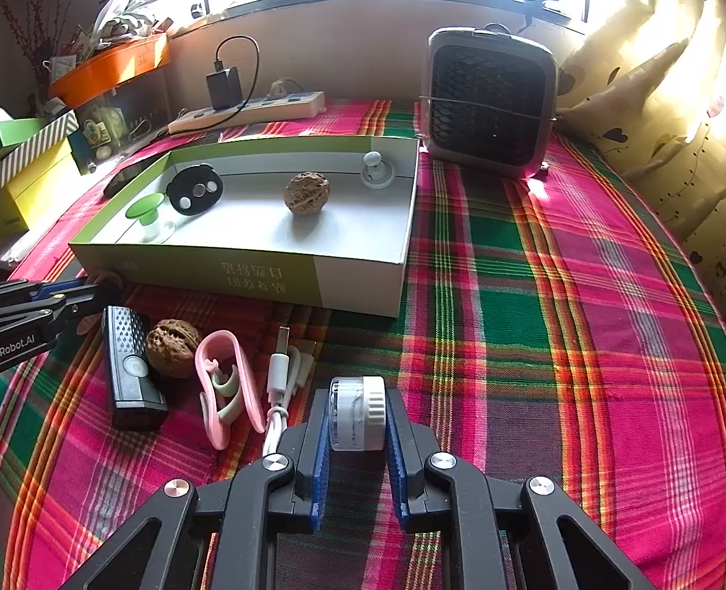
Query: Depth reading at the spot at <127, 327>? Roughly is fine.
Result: 131 mm
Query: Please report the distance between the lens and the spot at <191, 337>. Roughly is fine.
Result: 128 mm
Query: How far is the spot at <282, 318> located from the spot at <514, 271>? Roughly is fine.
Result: 135 mm
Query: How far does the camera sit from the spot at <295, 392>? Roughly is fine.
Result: 128 mm
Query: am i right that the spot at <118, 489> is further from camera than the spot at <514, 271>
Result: no
